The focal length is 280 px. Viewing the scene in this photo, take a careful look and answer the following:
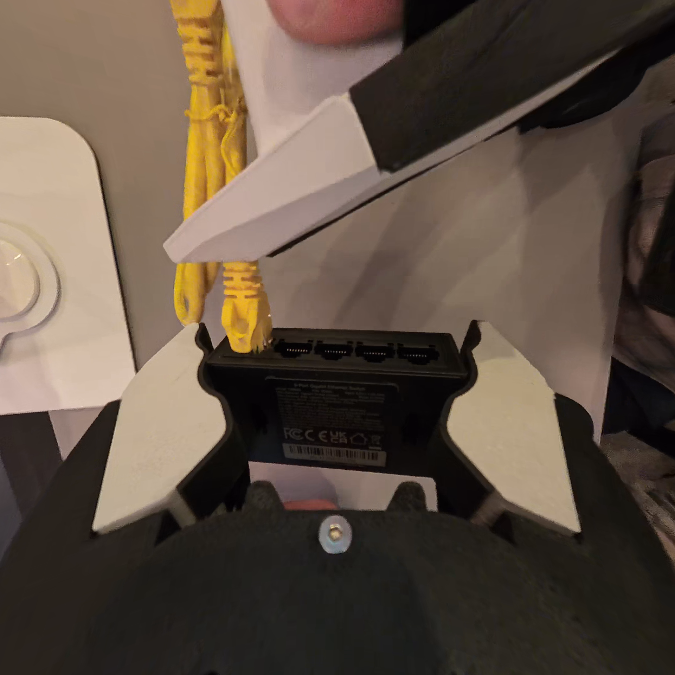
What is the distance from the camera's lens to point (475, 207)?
0.27m

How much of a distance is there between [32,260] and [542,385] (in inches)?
13.28

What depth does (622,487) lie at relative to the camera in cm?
6.0

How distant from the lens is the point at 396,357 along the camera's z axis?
9.3cm

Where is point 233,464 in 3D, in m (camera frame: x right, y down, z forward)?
(-0.026, 0.032, 0.072)

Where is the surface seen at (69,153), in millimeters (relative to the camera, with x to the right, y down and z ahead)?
(-203, -139, 214)

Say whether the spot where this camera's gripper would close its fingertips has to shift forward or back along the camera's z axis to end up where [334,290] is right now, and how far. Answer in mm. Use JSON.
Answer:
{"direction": "forward", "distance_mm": 123}

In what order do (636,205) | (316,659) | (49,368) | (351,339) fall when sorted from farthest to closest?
(636,205), (49,368), (351,339), (316,659)

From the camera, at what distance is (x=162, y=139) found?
22.4 cm

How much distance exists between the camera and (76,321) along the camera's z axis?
23.7cm

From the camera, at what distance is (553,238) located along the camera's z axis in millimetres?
284

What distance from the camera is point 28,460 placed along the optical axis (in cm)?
25.7

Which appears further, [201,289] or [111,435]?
[201,289]

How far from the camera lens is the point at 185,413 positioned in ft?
0.25

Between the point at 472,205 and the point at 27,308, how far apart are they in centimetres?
38.9

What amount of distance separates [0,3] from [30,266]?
177mm

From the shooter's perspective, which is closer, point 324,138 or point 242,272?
point 324,138

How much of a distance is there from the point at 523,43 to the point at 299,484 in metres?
0.33

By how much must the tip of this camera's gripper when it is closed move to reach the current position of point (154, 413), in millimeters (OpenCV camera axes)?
(-49, 31, -67)

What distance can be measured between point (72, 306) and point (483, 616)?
315 mm

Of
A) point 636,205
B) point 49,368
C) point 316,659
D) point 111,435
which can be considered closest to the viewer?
point 316,659

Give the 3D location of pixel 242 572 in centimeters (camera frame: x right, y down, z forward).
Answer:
(-1.5, 3.7, 4.5)

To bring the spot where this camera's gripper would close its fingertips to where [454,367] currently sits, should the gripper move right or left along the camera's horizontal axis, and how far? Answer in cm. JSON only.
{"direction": "right", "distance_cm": 3.6}

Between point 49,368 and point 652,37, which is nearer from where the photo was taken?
point 652,37

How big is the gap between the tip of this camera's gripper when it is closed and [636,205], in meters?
0.35

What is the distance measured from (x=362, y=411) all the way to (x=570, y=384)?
0.34 meters

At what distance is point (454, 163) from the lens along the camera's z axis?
0.26 meters
